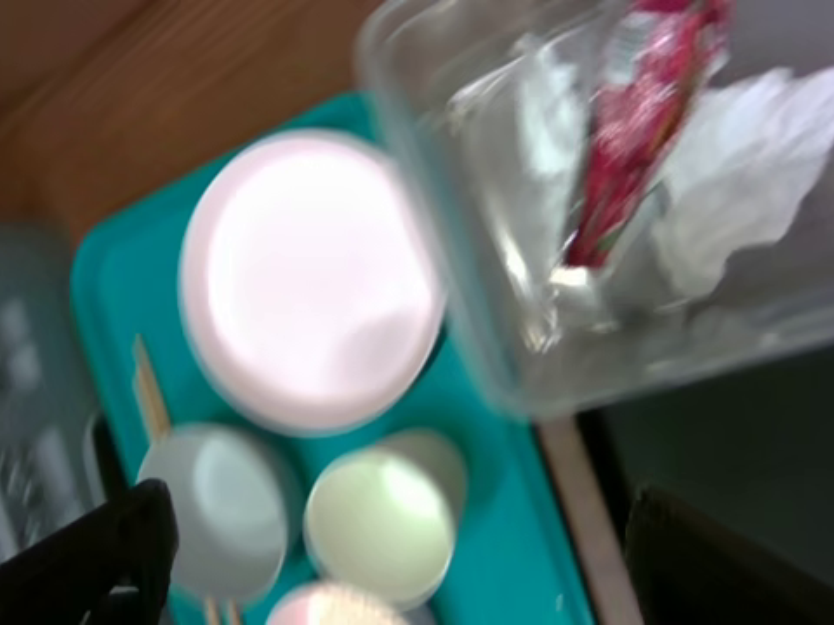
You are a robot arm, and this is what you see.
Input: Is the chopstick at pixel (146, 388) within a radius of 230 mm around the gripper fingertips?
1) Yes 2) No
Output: 2) No
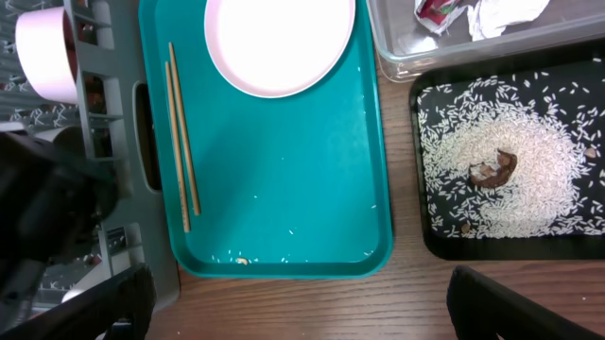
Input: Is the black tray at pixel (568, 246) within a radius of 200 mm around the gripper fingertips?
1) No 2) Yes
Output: 1) No
